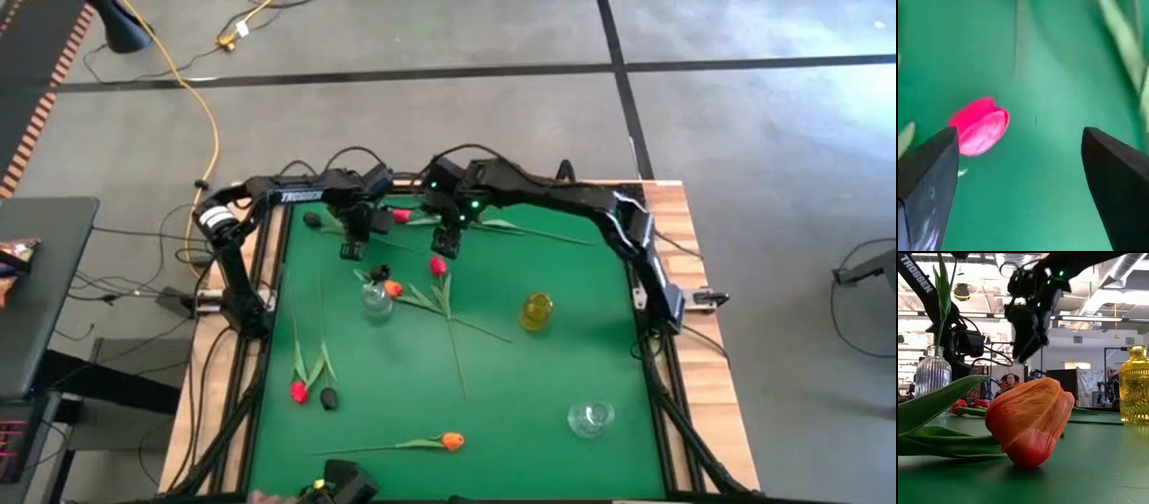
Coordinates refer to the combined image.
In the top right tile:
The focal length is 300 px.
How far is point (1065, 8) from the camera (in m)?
0.26
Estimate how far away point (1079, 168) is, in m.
0.25
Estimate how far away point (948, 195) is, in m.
0.09
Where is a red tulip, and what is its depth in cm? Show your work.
Position in the image: (977, 126)
Edges: (965, 105), (993, 145)
Apparent size = sqrt((993 - 965)**2 + (145 - 105)**2) = 49 px
True size ~ 4.0 cm
Depth = focal length * true size / apparent size = 300 * 4.0 / 49 = 24.5 cm
